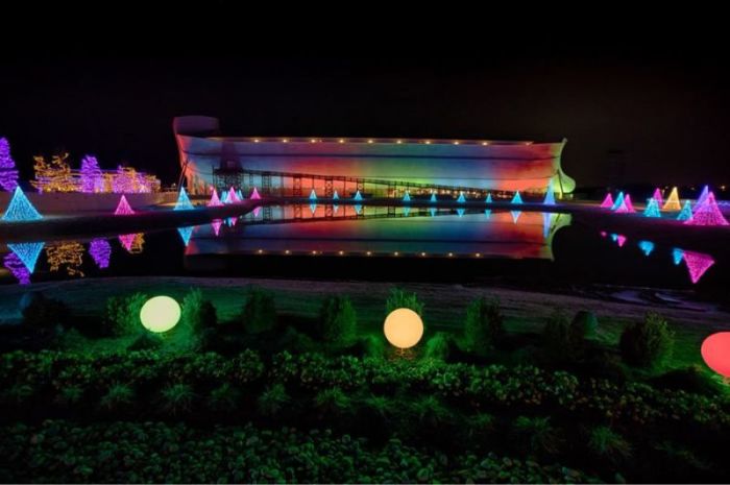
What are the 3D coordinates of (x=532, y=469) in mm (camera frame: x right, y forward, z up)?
(1113, 2955, -1511)

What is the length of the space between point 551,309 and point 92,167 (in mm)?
37386

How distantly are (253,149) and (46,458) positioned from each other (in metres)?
52.5

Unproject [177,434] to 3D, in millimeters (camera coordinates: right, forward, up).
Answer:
(-1365, 3242, -1400)

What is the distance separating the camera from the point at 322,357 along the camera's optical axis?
4332mm

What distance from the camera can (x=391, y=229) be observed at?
57.9 feet

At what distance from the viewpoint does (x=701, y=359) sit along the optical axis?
4582 millimetres

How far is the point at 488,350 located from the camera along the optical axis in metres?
4.59

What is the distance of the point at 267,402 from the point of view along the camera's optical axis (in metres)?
3.57

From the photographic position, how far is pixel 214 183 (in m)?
51.4

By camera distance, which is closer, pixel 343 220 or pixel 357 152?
pixel 343 220

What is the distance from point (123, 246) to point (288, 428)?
423 inches

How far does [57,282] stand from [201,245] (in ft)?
19.4

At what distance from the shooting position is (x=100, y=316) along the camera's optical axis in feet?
18.0

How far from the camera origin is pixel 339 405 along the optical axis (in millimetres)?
3555

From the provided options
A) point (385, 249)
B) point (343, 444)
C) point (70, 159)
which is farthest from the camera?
point (70, 159)

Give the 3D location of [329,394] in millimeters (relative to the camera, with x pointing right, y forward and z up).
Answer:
(-295, 3641, -1247)

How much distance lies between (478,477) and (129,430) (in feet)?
8.23

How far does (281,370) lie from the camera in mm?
4117

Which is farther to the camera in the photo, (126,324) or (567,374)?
(126,324)

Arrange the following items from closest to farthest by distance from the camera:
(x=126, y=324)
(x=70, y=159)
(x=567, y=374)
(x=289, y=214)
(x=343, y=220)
(x=567, y=374)
(x=126, y=324)
(x=343, y=220)
(x=289, y=214)
(x=70, y=159)

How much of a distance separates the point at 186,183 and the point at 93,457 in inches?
2369
